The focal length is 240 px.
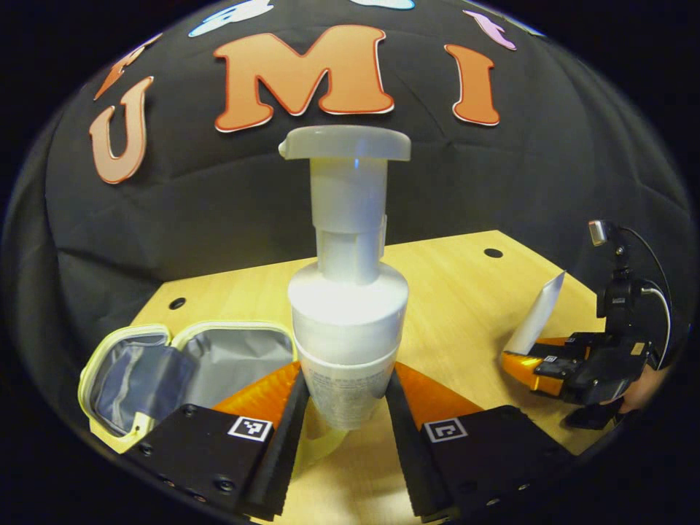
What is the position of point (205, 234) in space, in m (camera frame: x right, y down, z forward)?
(-0.377, -0.085, 0.524)

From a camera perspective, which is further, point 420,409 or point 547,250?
point 547,250

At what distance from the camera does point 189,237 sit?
518 mm

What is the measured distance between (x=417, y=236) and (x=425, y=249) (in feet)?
0.179

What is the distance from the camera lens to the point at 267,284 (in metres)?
0.544

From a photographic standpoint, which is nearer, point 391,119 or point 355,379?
point 355,379

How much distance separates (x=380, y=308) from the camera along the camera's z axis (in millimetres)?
78

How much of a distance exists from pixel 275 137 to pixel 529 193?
0.764 meters

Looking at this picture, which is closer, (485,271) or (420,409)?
(420,409)

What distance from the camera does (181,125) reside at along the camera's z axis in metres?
0.325

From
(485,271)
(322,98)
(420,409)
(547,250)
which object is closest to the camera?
(420,409)

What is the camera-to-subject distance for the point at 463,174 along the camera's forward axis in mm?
523

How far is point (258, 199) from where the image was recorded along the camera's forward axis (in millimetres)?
492

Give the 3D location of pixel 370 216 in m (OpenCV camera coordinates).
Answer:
(0.006, -0.016, 0.072)

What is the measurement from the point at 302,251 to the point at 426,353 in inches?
16.75

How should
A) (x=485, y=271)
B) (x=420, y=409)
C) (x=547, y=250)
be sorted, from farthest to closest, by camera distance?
(x=547, y=250) > (x=485, y=271) > (x=420, y=409)

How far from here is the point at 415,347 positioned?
1.057 ft

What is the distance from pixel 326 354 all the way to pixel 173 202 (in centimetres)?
59.7

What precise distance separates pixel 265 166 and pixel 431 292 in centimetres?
46.2

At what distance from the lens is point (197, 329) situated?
0.307 m

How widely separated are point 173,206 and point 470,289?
742 millimetres

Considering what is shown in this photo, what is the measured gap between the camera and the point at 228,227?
20.71 inches

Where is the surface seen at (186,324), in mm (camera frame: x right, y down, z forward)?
(-372, 159, 417)
